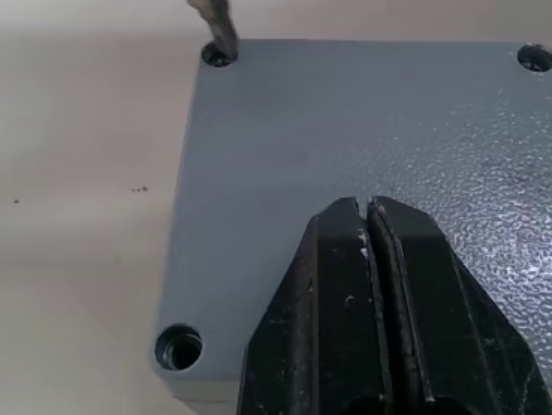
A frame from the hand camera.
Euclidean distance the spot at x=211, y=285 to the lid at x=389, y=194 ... 3.5 centimeters
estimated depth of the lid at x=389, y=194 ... 10.6 centimeters
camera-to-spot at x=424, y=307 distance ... 6.8 centimeters
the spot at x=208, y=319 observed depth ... 9.7 centimeters
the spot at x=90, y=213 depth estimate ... 17.7 centimeters
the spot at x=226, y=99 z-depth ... 11.9 centimeters
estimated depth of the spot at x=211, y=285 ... 10.0 centimeters
